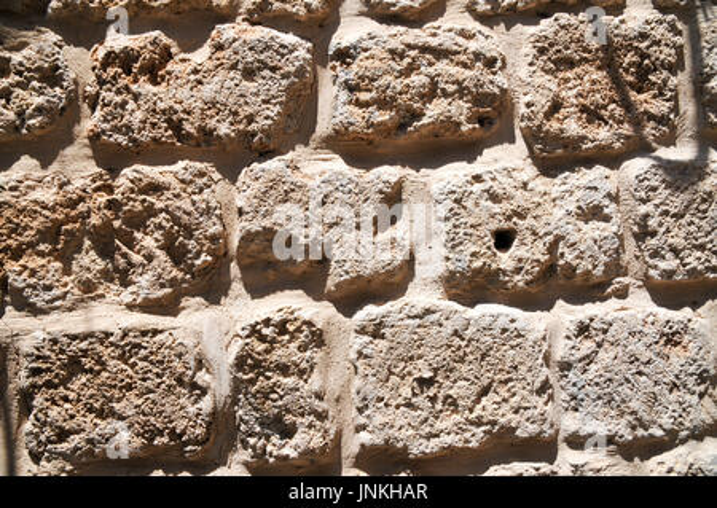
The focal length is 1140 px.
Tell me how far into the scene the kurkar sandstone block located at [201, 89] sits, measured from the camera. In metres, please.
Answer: 2.06 m
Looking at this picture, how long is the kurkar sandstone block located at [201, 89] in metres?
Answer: 0.41 m
